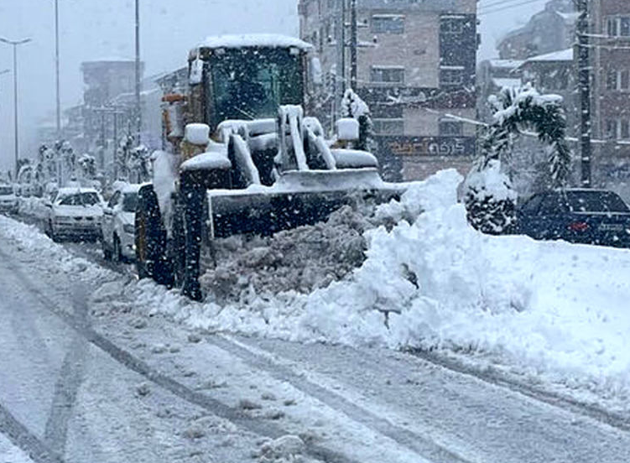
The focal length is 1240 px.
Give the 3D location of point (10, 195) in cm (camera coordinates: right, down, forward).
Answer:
(-1522, -178, 6218)

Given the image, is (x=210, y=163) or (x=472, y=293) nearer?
(x=472, y=293)

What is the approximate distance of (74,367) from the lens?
423 inches

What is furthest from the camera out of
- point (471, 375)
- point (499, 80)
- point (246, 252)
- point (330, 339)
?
point (499, 80)

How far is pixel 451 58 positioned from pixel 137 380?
58077 millimetres

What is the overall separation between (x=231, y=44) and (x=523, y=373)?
8.73 metres

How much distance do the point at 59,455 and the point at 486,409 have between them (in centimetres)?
298

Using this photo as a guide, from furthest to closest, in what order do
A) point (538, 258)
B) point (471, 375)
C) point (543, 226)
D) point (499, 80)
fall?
point (499, 80), point (543, 226), point (538, 258), point (471, 375)

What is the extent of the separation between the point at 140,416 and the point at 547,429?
108 inches

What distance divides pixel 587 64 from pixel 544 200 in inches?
224

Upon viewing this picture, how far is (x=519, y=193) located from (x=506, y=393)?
119 ft

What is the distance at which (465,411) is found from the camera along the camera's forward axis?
863 centimetres

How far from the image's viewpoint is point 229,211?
14560 mm

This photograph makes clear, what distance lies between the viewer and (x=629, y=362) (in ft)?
32.3

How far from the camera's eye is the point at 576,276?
16.8m

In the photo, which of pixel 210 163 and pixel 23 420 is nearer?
pixel 23 420

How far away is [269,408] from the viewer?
8.59 m

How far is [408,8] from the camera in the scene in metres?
64.3

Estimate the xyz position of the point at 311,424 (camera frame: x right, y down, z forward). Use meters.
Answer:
(-0.02, 1.25, 8.09)

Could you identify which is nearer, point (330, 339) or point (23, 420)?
point (23, 420)

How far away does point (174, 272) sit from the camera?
1728 centimetres

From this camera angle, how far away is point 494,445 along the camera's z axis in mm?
7576

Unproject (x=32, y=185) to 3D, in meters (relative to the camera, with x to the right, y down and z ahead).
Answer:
(-17.96, -2.91, 79.00)
